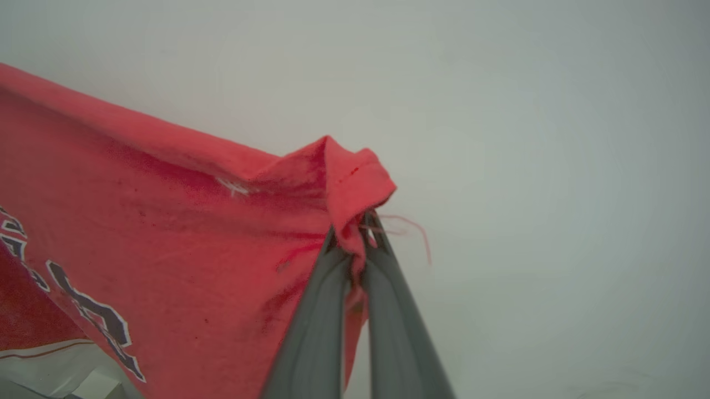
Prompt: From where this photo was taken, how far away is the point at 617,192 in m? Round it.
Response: 0.24 metres

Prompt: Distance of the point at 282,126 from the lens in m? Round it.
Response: 0.27 metres

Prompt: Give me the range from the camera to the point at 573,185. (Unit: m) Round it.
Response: 0.25 metres

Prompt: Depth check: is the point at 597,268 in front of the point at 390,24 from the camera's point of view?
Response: no

